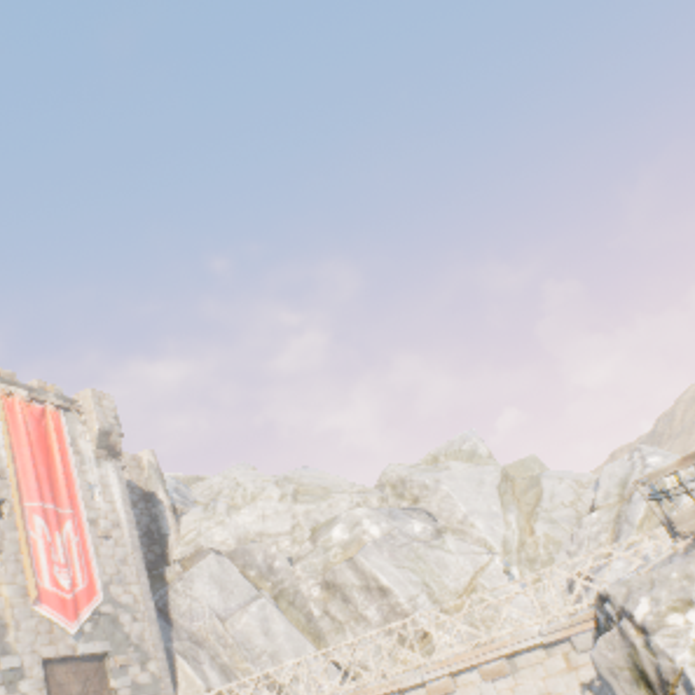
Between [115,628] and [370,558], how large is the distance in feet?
45.3

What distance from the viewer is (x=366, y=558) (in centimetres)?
3592

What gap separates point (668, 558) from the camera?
863 cm

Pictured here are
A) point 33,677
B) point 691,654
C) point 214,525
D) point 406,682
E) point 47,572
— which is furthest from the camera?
point 214,525

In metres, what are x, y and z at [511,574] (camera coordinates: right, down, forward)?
(7.88, 11.20, 35.09)

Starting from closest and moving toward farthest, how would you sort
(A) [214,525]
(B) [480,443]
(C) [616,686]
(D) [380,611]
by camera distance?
(C) [616,686], (D) [380,611], (A) [214,525], (B) [480,443]

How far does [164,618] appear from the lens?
1221 inches

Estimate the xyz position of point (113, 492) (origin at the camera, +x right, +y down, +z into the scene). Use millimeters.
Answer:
(-9486, 6079, 29642)

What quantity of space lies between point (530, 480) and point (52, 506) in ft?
88.1

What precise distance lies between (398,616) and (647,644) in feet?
90.7

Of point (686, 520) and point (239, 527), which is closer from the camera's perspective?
point (686, 520)

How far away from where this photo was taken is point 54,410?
28.8m

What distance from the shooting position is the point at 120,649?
2564cm

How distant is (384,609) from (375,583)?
134cm

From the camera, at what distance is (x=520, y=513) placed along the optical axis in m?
39.7

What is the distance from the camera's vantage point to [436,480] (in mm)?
41072

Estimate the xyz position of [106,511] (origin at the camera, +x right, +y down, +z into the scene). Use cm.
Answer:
(-949, 663, 2870)

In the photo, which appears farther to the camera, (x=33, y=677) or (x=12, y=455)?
(x=12, y=455)

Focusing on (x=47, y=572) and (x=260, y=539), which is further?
(x=260, y=539)

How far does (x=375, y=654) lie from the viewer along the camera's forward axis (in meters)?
33.1

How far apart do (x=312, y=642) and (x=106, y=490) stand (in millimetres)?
12158

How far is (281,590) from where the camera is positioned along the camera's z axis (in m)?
35.6

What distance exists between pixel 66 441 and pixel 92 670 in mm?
8753
